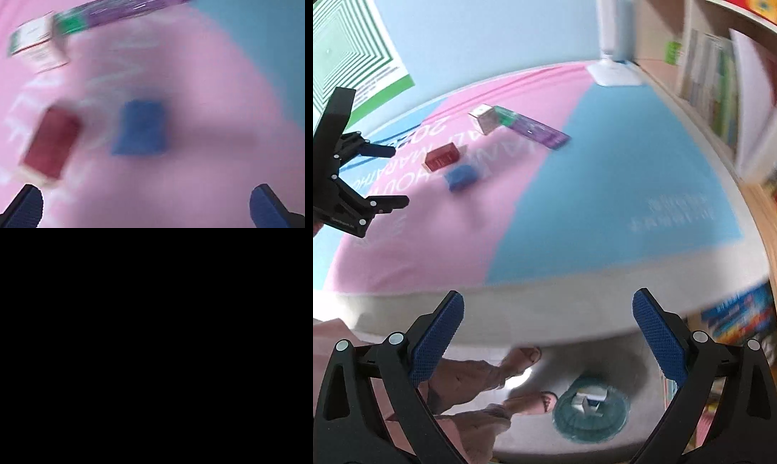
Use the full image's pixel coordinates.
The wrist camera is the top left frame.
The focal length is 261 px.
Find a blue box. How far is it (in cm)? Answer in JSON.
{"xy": [141, 129], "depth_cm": 18.8}
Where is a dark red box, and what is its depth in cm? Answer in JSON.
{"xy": [51, 145], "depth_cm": 18.8}
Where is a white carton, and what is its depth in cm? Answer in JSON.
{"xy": [38, 45], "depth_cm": 20.7}
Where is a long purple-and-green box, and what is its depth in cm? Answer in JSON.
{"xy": [124, 5], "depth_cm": 25.3}
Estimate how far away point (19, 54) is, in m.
0.209
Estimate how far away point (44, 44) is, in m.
0.211
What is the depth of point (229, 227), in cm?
17.3
